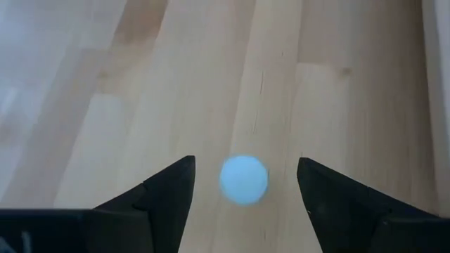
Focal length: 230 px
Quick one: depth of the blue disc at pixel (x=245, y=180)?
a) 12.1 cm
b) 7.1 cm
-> a
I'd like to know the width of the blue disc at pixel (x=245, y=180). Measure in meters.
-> 0.026 m
